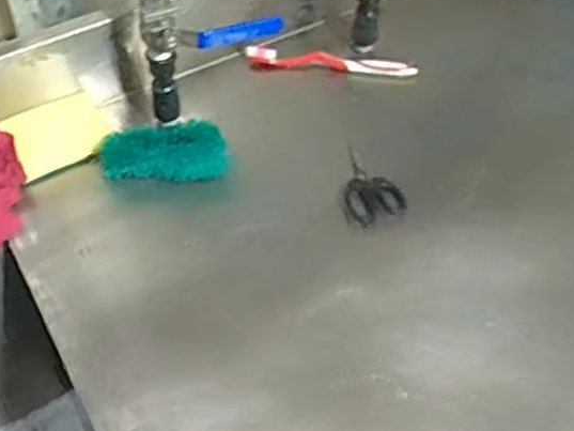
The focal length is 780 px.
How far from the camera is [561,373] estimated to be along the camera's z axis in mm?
663

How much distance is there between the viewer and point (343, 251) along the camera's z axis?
0.74 meters

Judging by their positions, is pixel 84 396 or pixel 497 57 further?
pixel 497 57

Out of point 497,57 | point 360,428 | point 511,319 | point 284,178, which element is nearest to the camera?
point 360,428

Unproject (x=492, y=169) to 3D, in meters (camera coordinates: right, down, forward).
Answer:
(0.263, -0.058, 1.041)

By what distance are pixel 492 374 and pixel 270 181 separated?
286 millimetres

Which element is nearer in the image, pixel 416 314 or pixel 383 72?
pixel 416 314

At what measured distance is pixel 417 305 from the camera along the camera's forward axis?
717 millimetres

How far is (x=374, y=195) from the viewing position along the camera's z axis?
0.76 meters

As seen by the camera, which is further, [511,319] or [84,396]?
[511,319]

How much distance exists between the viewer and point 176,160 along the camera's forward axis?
29.75 inches

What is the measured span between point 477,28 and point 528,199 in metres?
0.22

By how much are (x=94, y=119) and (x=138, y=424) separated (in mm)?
316

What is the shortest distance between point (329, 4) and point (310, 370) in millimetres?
482

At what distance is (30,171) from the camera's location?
76.6 cm

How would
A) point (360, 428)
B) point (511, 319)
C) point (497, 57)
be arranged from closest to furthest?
point (360, 428) → point (511, 319) → point (497, 57)

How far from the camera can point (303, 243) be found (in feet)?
2.48

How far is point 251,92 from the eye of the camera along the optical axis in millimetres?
843

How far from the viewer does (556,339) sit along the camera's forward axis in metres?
0.68

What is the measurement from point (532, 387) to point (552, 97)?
43.6 centimetres

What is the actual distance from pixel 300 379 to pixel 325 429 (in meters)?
0.05

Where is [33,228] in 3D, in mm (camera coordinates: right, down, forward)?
(-254, 13, 762)

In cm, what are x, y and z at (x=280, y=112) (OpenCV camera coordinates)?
(-0.8, -10.7, 82.7)
